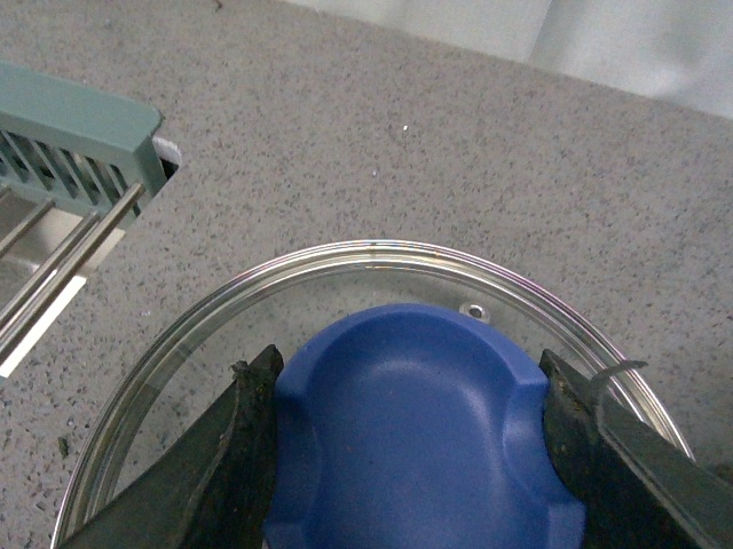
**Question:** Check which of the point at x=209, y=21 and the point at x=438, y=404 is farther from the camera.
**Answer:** My answer is the point at x=209, y=21.

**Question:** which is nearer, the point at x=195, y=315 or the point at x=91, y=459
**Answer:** The point at x=91, y=459 is closest.

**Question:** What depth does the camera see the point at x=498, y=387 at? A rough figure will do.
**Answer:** 9 centimetres, roughly.

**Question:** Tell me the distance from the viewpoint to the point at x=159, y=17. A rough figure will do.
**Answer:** Roughly 32 centimetres from the viewpoint.

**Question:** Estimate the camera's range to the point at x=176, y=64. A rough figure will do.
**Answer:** It's 29 centimetres away.

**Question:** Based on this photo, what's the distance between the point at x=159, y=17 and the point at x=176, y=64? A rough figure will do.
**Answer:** That's roughly 6 centimetres.

